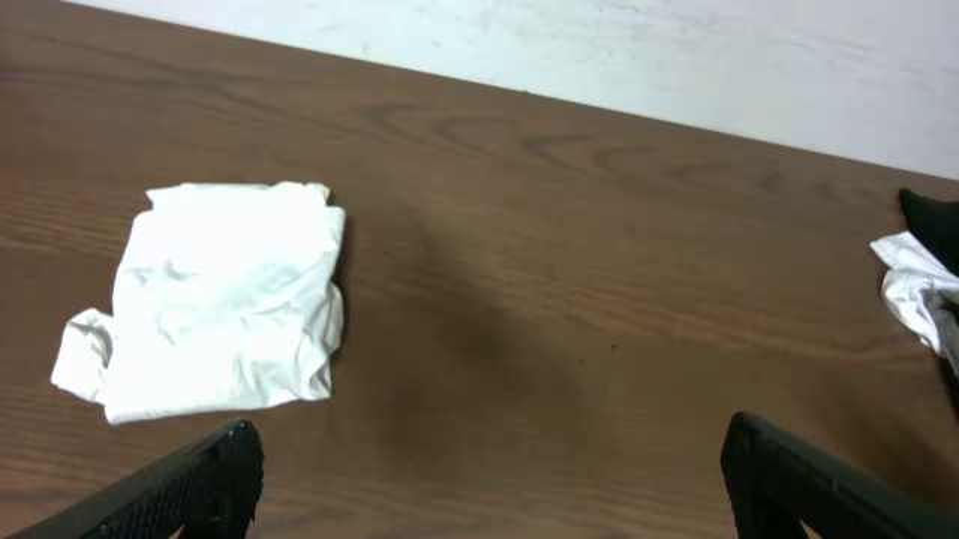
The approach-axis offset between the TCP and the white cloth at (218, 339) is 0.218 metres.
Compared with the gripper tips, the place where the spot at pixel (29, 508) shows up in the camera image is lower.
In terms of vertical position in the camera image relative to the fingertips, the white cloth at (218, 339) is further up.
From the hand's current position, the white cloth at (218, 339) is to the left.
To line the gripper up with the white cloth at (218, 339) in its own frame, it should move 0.190 metres left and 0.125 metres down.
